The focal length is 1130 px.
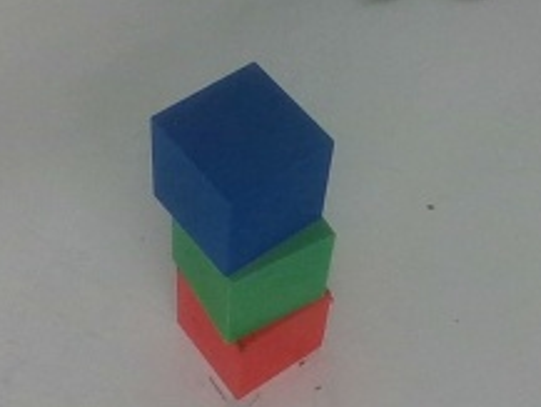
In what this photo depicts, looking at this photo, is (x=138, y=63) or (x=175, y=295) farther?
(x=138, y=63)

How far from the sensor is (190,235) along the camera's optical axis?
1.491 ft

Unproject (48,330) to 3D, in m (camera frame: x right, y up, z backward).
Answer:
(-0.108, -0.062, -0.555)

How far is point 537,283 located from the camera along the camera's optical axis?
0.581 m

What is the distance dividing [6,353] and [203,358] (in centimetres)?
9.4

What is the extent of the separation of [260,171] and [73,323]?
0.182 meters

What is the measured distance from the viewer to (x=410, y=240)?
0.593 meters

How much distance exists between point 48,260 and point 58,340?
4.7cm

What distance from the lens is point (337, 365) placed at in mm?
549

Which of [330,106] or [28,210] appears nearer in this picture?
[28,210]

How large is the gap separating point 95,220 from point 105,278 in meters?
0.036

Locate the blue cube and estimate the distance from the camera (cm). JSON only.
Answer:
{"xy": [240, 166], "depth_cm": 41.9}

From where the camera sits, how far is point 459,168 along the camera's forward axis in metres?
0.622

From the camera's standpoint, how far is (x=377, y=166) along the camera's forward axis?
621 mm

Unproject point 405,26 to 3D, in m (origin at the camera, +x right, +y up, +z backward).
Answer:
(0.082, 0.108, -0.683)

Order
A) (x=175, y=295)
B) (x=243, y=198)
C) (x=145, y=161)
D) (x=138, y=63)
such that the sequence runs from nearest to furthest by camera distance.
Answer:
(x=243, y=198), (x=175, y=295), (x=145, y=161), (x=138, y=63)

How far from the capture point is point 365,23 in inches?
26.92

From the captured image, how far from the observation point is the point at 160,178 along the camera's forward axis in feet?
1.479
